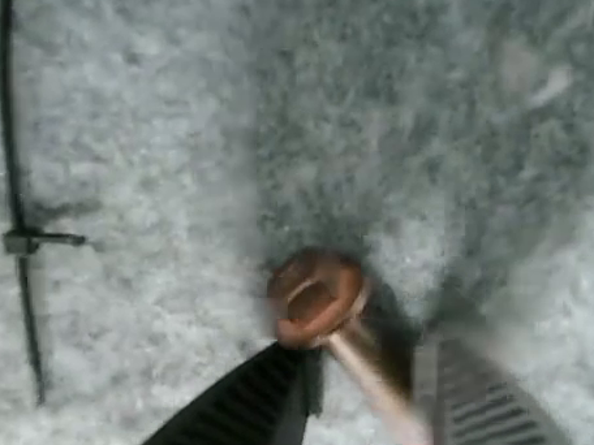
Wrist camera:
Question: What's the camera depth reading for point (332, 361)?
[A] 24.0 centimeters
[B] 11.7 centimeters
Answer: [B]

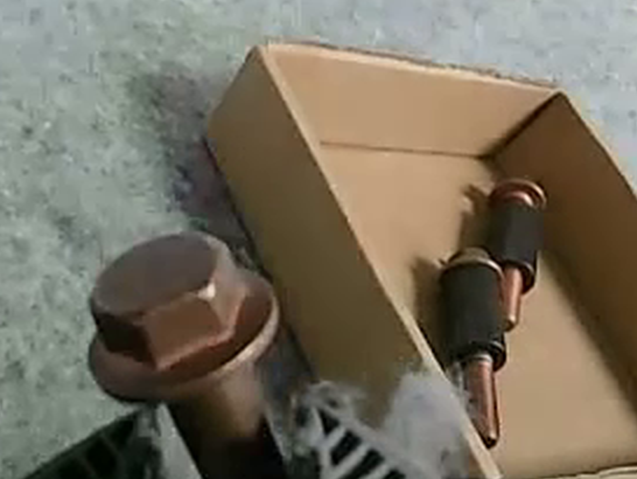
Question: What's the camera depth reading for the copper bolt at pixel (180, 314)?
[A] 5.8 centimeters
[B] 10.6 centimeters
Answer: [B]

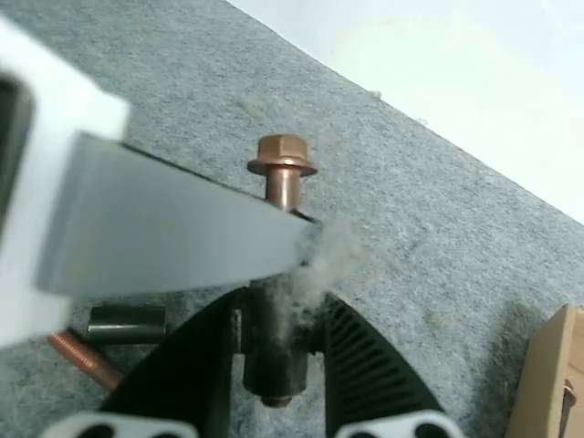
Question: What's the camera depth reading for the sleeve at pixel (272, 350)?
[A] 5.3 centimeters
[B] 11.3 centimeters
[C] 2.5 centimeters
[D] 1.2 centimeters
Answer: [B]

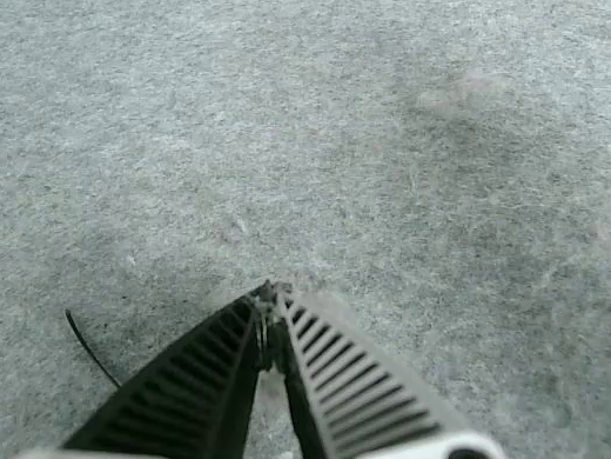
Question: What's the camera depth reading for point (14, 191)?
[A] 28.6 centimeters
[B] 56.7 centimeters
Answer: [A]

